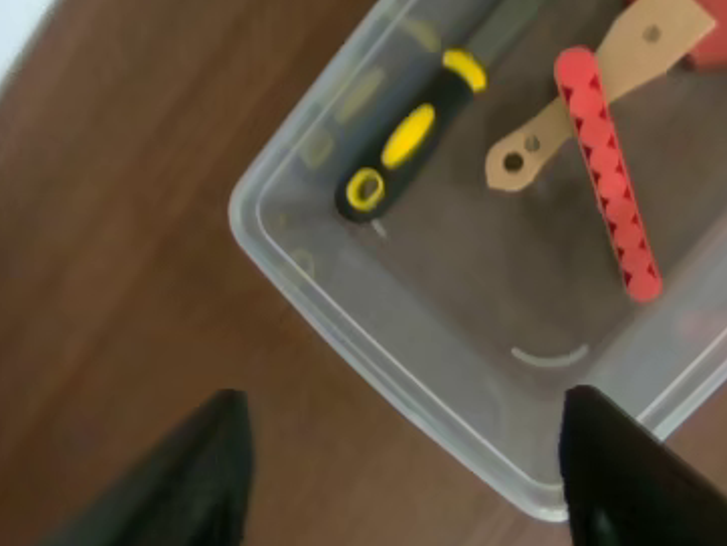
Let me know the depth of the container at (464, 299).
A) 49.8 cm B) 35.0 cm C) 24.6 cm
B) 35.0 cm
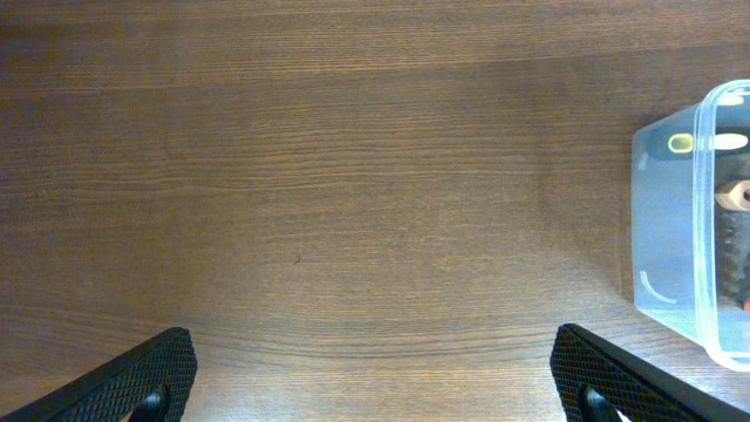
Let me know the depth of the container at (691, 150).
A) 24.7 cm B) 85.1 cm C) 13.3 cm D) 45.8 cm
A) 24.7 cm
